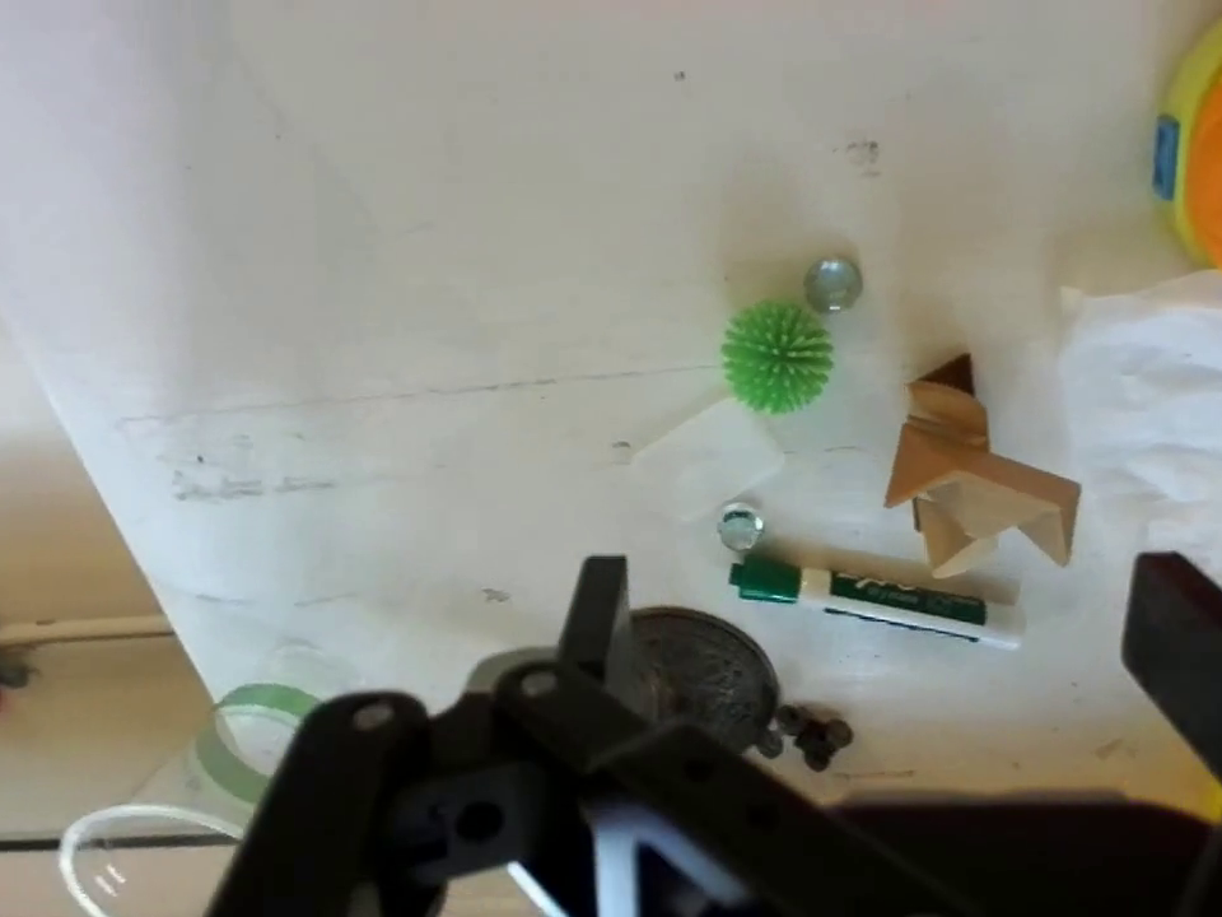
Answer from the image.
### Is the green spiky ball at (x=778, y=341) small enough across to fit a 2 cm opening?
no

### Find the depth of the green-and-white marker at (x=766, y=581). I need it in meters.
approximately 0.374 m

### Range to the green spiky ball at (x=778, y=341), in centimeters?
approximately 30.7 cm

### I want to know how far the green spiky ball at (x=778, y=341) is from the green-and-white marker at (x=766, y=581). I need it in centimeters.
approximately 11.0 cm

